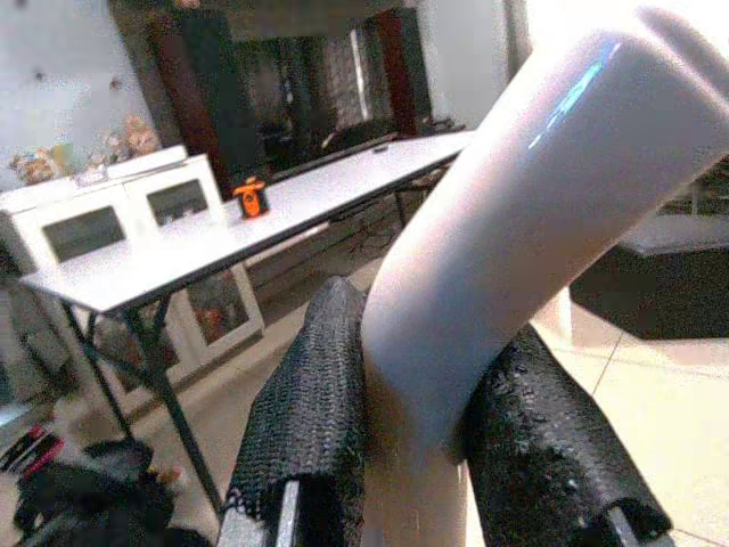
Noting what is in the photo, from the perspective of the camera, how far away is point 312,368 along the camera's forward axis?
63 mm

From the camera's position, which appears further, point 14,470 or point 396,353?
point 14,470

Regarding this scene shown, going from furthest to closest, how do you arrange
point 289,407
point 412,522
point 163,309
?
1. point 163,309
2. point 412,522
3. point 289,407

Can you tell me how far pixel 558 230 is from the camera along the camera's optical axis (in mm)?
59

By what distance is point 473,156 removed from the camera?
0.205 ft

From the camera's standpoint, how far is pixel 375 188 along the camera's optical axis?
1164 mm

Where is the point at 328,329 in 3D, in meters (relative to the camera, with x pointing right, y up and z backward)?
(-0.006, -0.009, -0.071)

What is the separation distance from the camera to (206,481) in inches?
35.78

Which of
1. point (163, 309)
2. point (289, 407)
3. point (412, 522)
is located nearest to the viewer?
point (289, 407)

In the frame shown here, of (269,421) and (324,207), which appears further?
(324,207)

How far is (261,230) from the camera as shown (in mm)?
1006

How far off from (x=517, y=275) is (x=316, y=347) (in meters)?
0.030

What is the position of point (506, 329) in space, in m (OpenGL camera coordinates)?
(0.020, -0.008, -0.065)

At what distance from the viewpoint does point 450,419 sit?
0.071 meters

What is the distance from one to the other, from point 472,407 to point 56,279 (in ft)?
3.913

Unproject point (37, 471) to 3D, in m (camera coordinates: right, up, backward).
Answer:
(-0.689, -0.419, -0.961)

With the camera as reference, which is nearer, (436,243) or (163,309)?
(436,243)

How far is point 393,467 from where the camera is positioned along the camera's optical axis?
0.245 feet

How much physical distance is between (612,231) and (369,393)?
43 millimetres

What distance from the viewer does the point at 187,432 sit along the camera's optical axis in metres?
0.883

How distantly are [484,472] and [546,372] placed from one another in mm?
17

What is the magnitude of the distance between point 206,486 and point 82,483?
0.268 m

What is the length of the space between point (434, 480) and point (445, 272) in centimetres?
3.7
